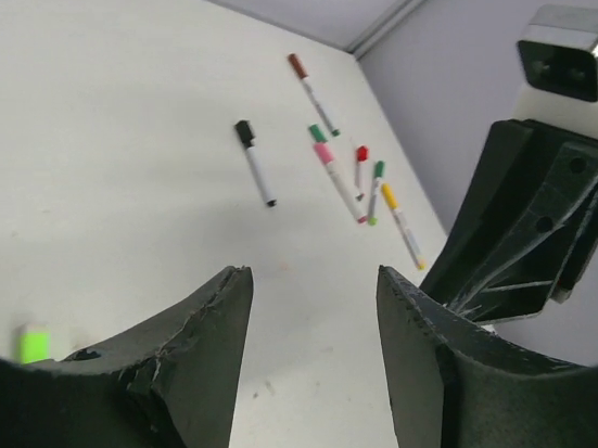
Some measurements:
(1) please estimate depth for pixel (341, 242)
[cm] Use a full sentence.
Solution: The distance between the lens and pixel (341, 242) is 51.9 centimetres.
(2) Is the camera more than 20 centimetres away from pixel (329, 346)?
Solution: yes
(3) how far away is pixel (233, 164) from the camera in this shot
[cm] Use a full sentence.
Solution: Along the camera's viewing axis, pixel (233, 164) is 45.1 centimetres out.
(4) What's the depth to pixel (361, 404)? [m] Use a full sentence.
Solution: From the viewpoint of this photo, pixel (361, 404) is 0.420 metres away.
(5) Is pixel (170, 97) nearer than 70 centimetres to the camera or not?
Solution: yes
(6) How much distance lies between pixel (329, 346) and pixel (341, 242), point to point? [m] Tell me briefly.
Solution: Straight-line distance, pixel (329, 346) to pixel (341, 242): 0.139 metres.
